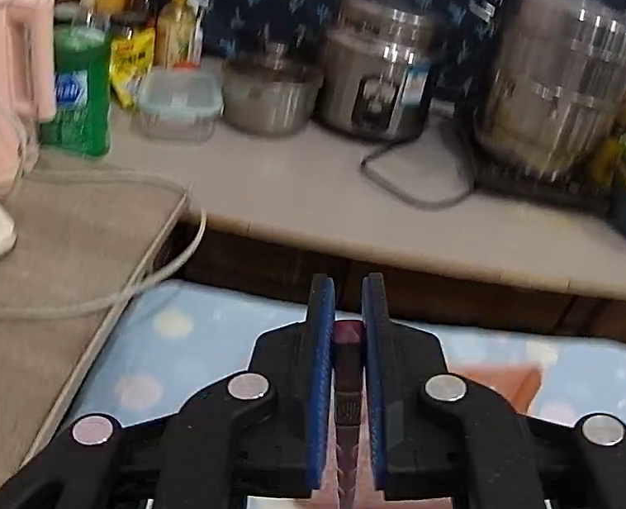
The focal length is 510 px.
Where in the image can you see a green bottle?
(81, 91)

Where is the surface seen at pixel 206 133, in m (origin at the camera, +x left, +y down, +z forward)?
(0.182, -0.201, 0.832)

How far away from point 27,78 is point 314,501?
1.833 ft

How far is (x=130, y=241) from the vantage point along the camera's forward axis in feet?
1.849

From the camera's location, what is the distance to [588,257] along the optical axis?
750 mm

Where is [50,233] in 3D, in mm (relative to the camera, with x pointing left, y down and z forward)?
(308, -13, 543)

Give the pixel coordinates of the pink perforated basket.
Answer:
[504, 376]

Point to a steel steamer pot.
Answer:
(561,83)

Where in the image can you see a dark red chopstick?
(347, 496)

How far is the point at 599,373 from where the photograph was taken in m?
0.581

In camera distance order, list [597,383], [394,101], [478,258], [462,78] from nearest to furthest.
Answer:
1. [597,383]
2. [478,258]
3. [394,101]
4. [462,78]

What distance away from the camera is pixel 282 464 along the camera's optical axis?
0.068 meters

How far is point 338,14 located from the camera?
2.785ft

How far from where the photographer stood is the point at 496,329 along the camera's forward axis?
0.900m

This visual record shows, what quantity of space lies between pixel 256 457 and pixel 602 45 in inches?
33.30

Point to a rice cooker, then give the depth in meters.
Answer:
(380,83), 0.854 meters

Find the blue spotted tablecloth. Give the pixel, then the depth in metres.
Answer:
(180, 363), 0.523 metres

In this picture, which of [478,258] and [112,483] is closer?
[112,483]

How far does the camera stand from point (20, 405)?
1.208 ft

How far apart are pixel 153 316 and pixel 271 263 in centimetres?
24.7

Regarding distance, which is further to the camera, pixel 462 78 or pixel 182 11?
pixel 462 78

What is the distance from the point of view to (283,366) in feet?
0.298

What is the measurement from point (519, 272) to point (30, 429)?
637mm
